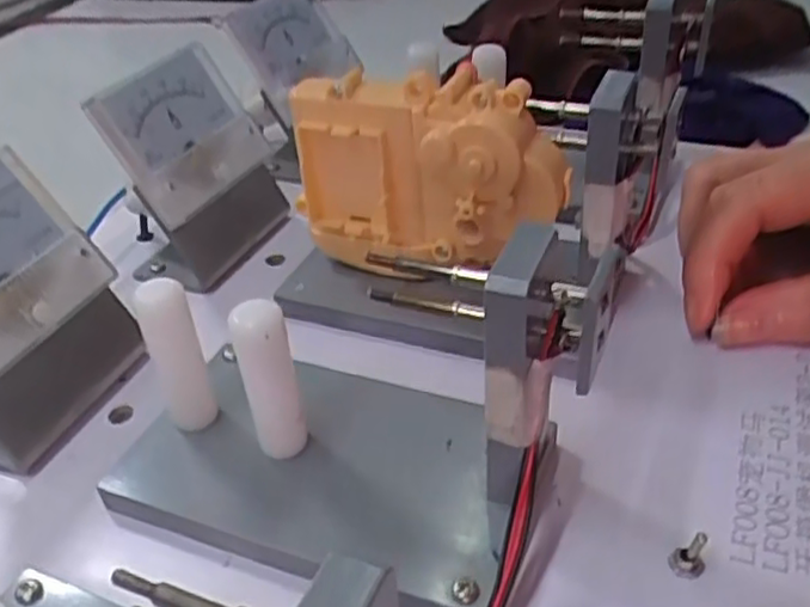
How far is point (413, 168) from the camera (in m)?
0.271
